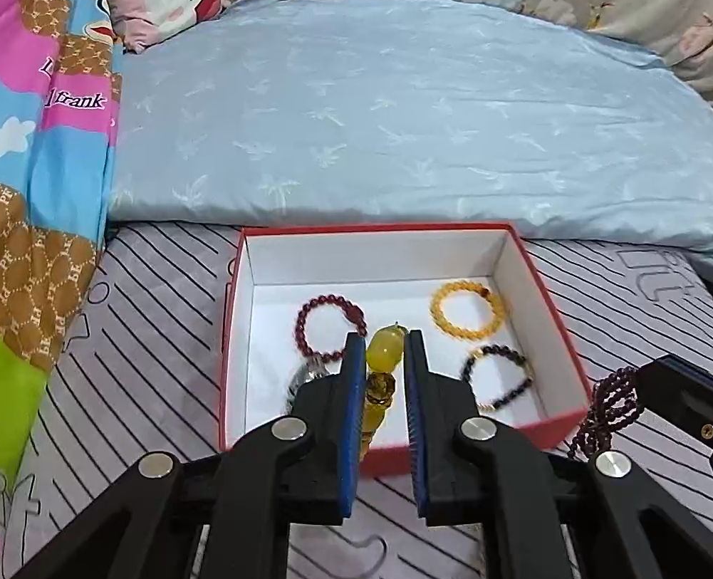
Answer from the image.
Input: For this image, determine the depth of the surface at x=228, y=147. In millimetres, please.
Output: approx. 462 millimetres
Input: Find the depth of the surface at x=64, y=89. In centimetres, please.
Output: approx. 45 centimetres
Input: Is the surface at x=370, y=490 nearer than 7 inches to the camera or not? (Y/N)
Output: N
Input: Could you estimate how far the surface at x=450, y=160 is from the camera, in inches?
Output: approx. 19 inches
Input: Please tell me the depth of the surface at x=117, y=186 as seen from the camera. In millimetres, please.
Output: approx. 408 millimetres
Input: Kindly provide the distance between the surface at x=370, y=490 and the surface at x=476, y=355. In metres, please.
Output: approx. 0.14 metres
